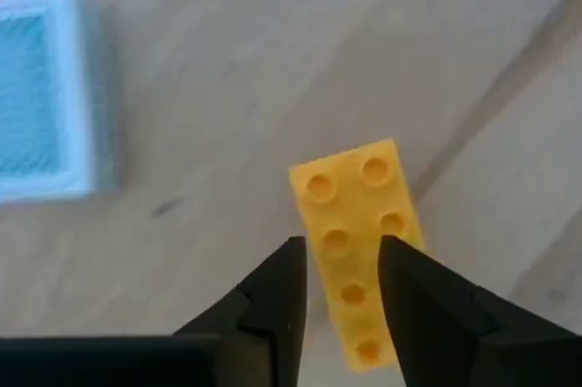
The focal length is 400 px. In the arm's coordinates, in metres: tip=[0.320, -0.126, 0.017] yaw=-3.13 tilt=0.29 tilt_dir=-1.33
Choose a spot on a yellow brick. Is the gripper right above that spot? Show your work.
Yellow brick: at (354, 250)
Where the gripper would land: (338, 244)
Offset right in the image ≈ 0.005 m
Offset up in the image ≈ -0.002 m
Image right, in the arm's axes = (cos(yaw), sin(yaw)) = (cos(-3.13), sin(-3.13)) = (-1.000, -0.012)
Image up, in the arm's axes = (-sin(yaw), cos(yaw)) = (0.012, -1.000)
Move = offset right · image right + offset up · image up = 0.005 · (-1.000, -0.012) + (-0.002) · (0.012, -1.000) = (-0.005, 0.002) m
New position = tip + move = (0.320, -0.126) + (-0.005, 0.002) = (0.315, -0.124) m
Length of the move = √((-0.005)² + 0.002²) = 0.005 m
Lined up (within 0.02 m)? 0.005 < 0.02, so yes
